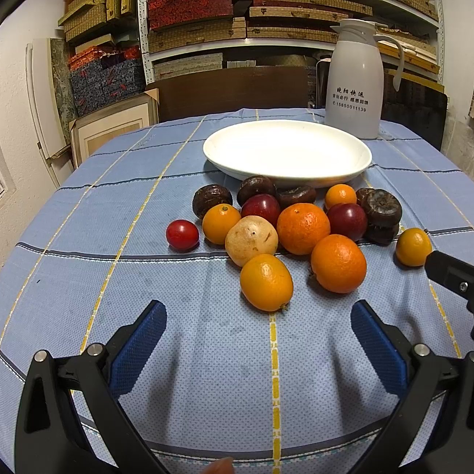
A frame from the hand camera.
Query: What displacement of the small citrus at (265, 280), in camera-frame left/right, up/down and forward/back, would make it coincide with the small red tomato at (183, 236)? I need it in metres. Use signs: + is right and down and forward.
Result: (-0.072, -0.030, 0.048)
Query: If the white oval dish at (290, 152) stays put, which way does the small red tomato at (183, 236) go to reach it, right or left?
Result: right
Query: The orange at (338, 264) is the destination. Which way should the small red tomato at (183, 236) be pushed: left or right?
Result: right
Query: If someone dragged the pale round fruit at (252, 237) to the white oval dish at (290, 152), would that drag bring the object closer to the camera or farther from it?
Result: farther
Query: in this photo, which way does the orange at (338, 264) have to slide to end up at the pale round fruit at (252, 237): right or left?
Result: left
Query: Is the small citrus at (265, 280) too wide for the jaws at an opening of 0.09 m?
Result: No.
